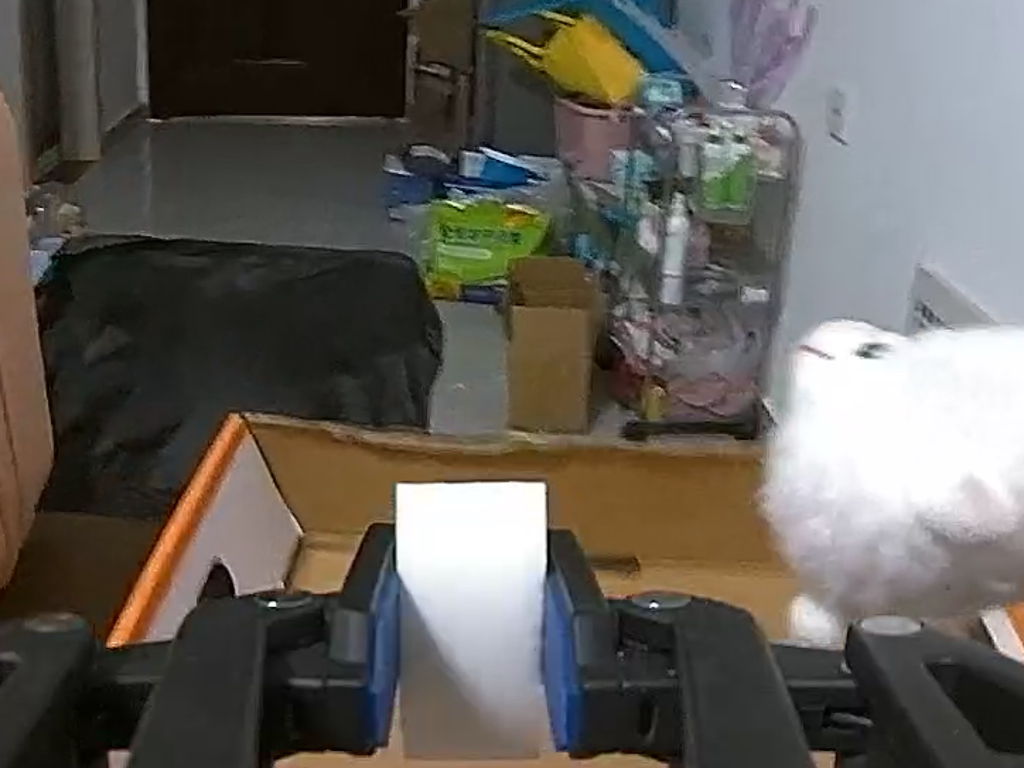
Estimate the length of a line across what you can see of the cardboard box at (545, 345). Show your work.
Real span ≈ 17.2 cm
Opposite edges: (508, 345), (594, 345)
Span in pixels = 594 - 508 = 86 px
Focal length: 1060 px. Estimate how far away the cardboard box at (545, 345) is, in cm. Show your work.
Distance = focal length * real span / span in pixels = 1060 * 17.2 / 86 = 212.0 cm
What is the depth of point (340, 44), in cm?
463.9
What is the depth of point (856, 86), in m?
1.68
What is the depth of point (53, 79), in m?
3.66
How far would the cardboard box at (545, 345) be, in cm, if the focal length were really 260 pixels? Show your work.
Distance = focal length * real span / span in pixels = 260 * 17.2 / 86 = 52.0 cm
